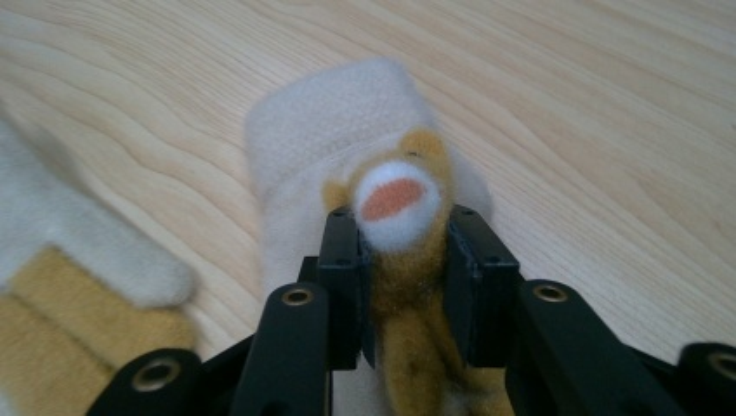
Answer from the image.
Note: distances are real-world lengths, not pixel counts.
measured distance point column 611, row 229 to point column 353, row 338: 129 millimetres
the glove near column 348, row 130 z distance from camera: 125 millimetres
distance camera to point column 58, row 99: 184 millimetres
point column 681, row 252 depth: 147 millimetres
closer: point column 611, row 229 or point column 353, row 338: Point column 353, row 338
direct distance the glove near column 348, row 130–point column 681, row 252: 138 millimetres
distance from camera to point column 77, row 253: 130 millimetres
point column 124, row 238 depth value: 141 millimetres
